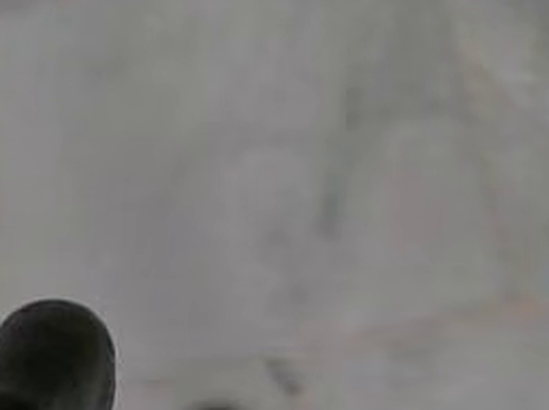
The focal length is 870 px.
Between point x=5, y=342 and point x=233, y=54, the one more in the foreground is point x=5, y=342.
The distance from point x=206, y=188 to point x=75, y=41 is 15.4 centimetres.
Measured from the camera, point x=274, y=67 is 66.2 centimetres away.
From the viewpoint of this photo, point x=327, y=148 is 65.4 centimetres away.
